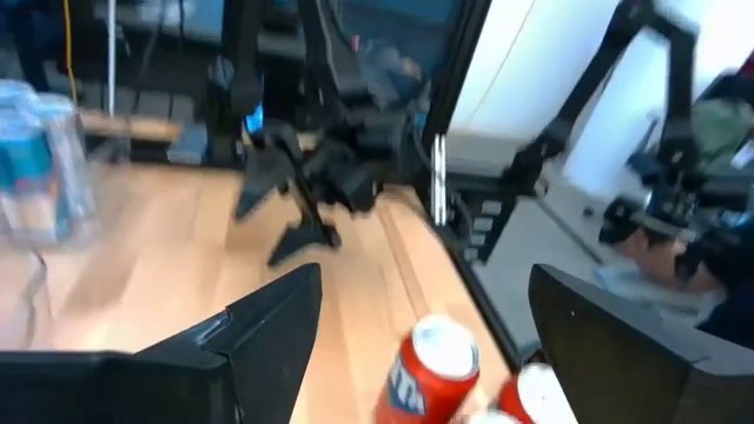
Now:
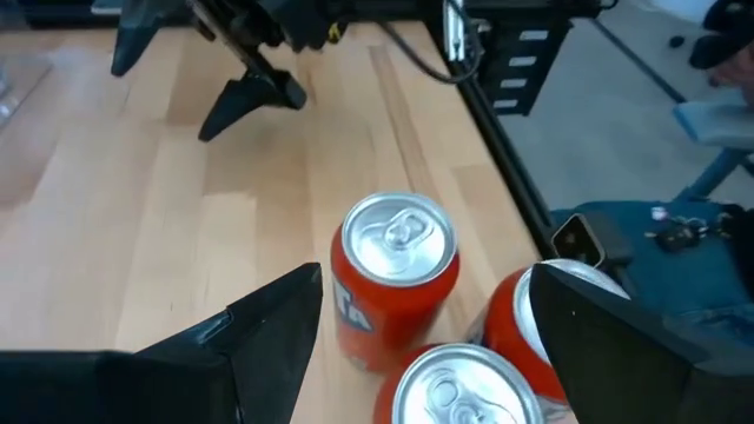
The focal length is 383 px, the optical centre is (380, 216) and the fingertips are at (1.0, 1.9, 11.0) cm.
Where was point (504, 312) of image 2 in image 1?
[511, 399]
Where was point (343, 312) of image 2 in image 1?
[401, 398]
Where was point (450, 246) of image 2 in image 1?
[475, 357]
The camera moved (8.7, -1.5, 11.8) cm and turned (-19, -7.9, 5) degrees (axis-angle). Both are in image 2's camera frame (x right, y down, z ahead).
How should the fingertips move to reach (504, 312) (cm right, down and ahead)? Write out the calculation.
Match in image 1: (511, 399)
Lens distortion: small
With the camera's turn undone = (511, 399) rotated by (19, 7.9, -5) degrees = (568, 252)
Shift in x = 568 - 504 = 64 px
Pixels from centre = 568 - 380 = 188 px
Depth = (focal length * move right - pixels from centre * move ahead) / shift = (383 * 8.7 - 188 * 11.8) / 64 = (3332.1 - 2218.4) / 64 = 1113.7 / 64 = 17.4 cm
Right of the camera = (x - centre x) * depth / focal length = (504 - 380) * 17.4 / 383 = 5.6 cm
Down from the camera = (y - centre y) * depth / focal length = (312 - 216) * 17.4 / 383 = 4.4 cm
Offset = (right, down, depth) - fingertips = (5.6, 4.4, 17.4) - (1.0, 1.9, 11.0) = (4.6, 2.5, 6.4) cm
Is that point where the fingertips would close? no
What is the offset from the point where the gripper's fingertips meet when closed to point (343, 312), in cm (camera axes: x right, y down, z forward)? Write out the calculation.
Match in image 1: (401, 398)
Lens distortion: small
With the camera's turn undone = (401, 398) rotated by (19, 7.9, -5) degrees = (460, 256)
Shift in x = 460 - 343 = 117 px
Pixels from centre = 460 - 380 = 80 px
Depth = (focal length * move right - pixels from centre * move ahead) / shift = (383 * 8.7 - 80 * 11.8) / 117 = (3332.1 - 944) / 117 = 2388.1 / 117 = 20.4 cm
Right of the camera = (x - centre x) * depth / focal length = (343 - 380) * 20.4 / 383 = -2.0 cm
Down from the camera = (y - centre y) * depth / focal length = (312 - 216) * 20.4 / 383 = 5.1 cm
Offset = (right, down, depth) - fingertips = (-2.0, 5.1, 20.4) - (1.0, 1.9, 11.0) = (-3.0, 3.2, 9.4) cm
Is that point where the fingertips would close? no
